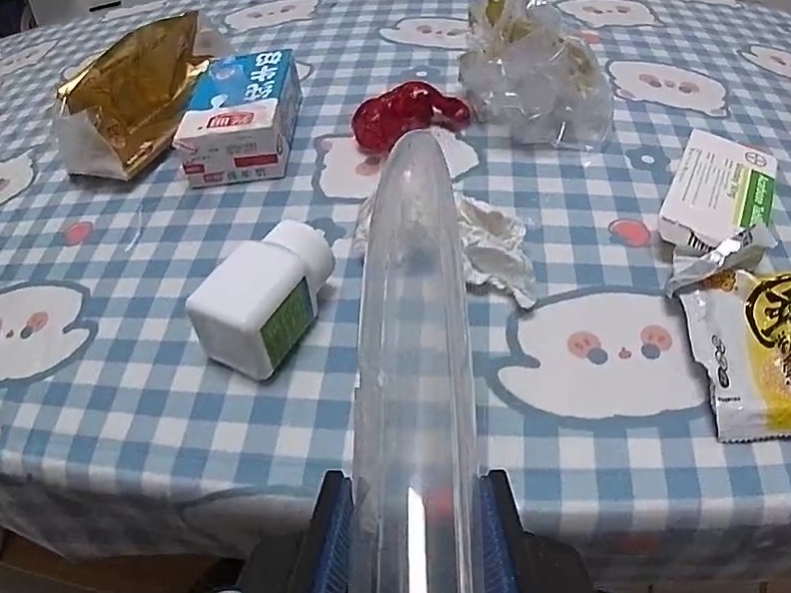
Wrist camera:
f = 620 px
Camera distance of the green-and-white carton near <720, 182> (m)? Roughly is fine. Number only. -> 0.32
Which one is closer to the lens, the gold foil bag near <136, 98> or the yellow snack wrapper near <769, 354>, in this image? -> yellow snack wrapper
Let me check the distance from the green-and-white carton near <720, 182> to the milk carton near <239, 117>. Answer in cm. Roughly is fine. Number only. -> 29
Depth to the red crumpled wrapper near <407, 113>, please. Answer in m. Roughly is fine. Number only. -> 0.38
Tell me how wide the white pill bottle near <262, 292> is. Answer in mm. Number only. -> 50
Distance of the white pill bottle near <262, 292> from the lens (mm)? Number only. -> 259
